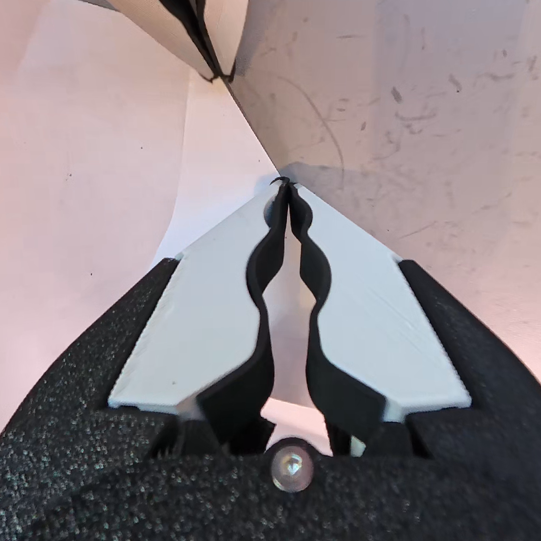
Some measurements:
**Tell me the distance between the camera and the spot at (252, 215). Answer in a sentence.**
As far as I can tell, the spot at (252, 215) is 4.4 inches from the camera.

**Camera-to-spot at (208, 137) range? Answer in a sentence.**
The range from the camera to the spot at (208, 137) is 5.9 inches.

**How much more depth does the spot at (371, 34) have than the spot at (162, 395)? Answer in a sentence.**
The spot at (371, 34) is farther from the camera than the spot at (162, 395) by 2.3 inches.

